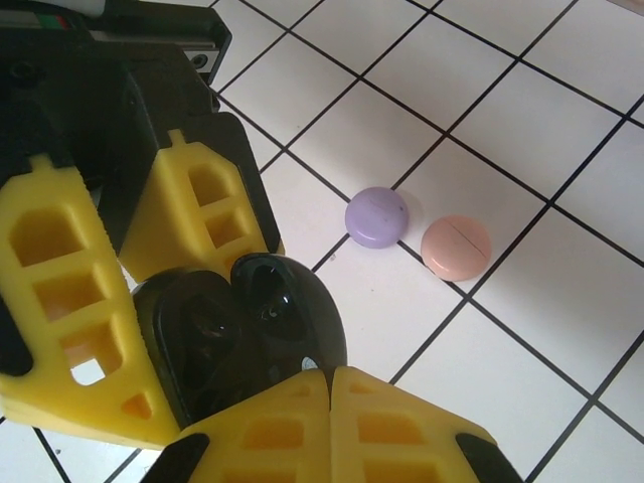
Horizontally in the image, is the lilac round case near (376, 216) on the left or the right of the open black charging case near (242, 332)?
Right.
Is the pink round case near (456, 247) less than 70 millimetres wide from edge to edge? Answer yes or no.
Yes.
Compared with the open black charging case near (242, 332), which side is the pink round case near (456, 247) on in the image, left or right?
Right.
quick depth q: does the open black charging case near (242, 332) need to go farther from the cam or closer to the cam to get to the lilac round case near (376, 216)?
Farther.
